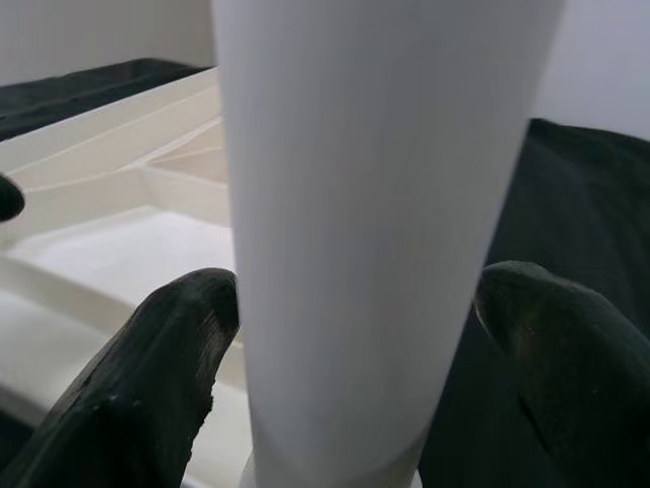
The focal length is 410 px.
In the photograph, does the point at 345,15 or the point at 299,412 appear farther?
the point at 299,412

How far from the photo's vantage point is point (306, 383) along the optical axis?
0.06 m

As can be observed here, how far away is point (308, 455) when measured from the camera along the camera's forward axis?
0.07 metres

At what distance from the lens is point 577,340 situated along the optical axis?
67mm

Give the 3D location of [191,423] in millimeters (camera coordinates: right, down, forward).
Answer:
(-21, 29, 65)

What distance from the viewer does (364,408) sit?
0.06 metres

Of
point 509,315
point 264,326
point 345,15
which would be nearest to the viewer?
point 345,15

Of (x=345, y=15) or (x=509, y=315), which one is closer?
(x=345, y=15)

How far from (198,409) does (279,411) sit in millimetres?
14

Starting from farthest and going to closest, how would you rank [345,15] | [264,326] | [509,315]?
[509,315]
[264,326]
[345,15]

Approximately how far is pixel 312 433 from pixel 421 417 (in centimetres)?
2.0

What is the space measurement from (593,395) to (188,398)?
63 millimetres

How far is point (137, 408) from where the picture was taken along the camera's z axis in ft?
0.19

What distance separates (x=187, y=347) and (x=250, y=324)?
16mm

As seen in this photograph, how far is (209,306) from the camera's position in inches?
3.01

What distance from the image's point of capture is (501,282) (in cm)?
8.7

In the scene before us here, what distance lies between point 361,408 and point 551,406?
0.106 feet

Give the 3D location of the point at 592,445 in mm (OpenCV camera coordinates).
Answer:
(39, 30, 59)

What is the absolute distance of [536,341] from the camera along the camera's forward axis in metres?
0.07

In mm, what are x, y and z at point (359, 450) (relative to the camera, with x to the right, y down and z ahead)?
(6, 34, 67)

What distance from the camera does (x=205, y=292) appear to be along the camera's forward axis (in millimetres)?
78

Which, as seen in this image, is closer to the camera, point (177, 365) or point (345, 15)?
point (345, 15)
